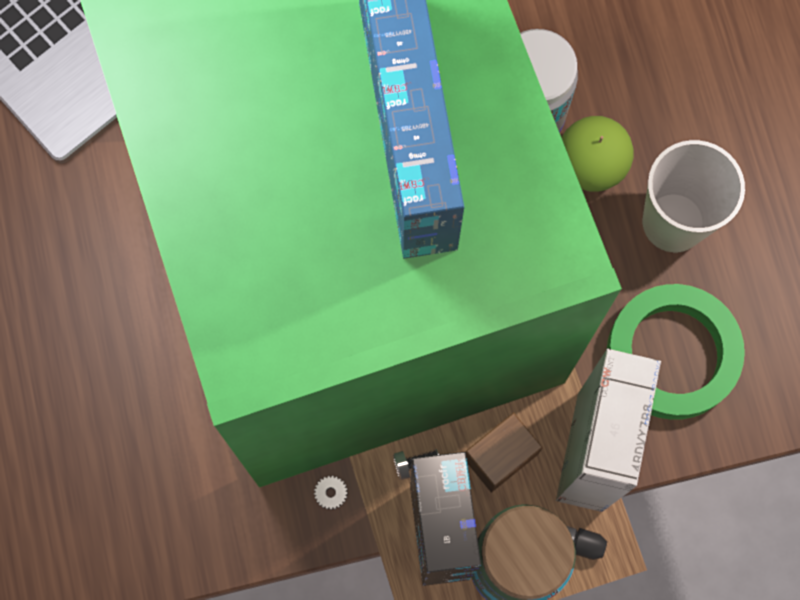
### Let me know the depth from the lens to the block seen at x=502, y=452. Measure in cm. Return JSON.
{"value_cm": 116.2}

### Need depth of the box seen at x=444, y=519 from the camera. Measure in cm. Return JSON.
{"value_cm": 102.6}

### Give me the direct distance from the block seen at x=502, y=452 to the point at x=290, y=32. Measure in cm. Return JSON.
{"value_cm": 39.1}

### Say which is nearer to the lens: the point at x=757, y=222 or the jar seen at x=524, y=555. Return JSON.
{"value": "jar seen at x=524, y=555"}

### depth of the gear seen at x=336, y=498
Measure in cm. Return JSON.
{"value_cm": 118.8}

